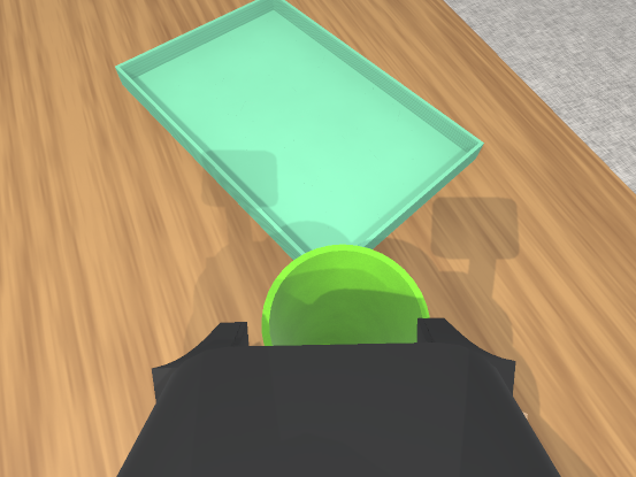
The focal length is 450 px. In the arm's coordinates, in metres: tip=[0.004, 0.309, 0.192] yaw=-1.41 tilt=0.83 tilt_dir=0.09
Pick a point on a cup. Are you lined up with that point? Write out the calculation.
Cup: pixel (342, 300)
Spot straight below the gripper: (318, 395)
Error right in the picture ≈ 0.010 m
Error up in the picture ≈ 0.035 m
Picture right, in the arm's axes = (cos(yaw), sin(yaw)) = (cos(-1.41), sin(-1.41)) = (0.160, -0.987)
Picture up, in the arm's axes = (-sin(yaw), cos(yaw)) = (0.987, 0.160)
Move = error right × picture right + error up × picture up = 0.010 × (0.160, -0.987) + 0.035 × (0.987, 0.160) = (0.036, -0.004) m
Goal = tip + move = (0.004, 0.309) + (0.036, -0.004) = (0.040, 0.305) m
Distance to move = √(0.036² + (-0.004)²) = 0.036 m
Lined up (within 0.02 m)? 0.036 ≥ 0.02, so no
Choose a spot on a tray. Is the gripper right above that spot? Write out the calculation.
Tray: pixel (299, 125)
Spot straight below the gripper: (318, 395)
Error right in the picture ≈ -0.014 m
Error up in the picture ≈ 0.209 m
Picture right, in the arm's axes = (cos(yaw), sin(yaw)) = (cos(-1.41), sin(-1.41)) = (0.160, -0.987)
Picture up, in the arm's axes = (-sin(yaw), cos(yaw)) = (0.987, 0.160)
Move = error right × picture right + error up × picture up = -0.014 × (0.160, -0.987) + 0.209 × (0.987, 0.160) = (0.204, 0.047) m
Goal = tip + move = (0.004, 0.309) + (0.204, 0.047) = (0.208, 0.356) m
Distance to move = √(0.204² + 0.047²) = 0.209 m
Lined up (within 0.02 m)? 0.209 ≥ 0.02, so no
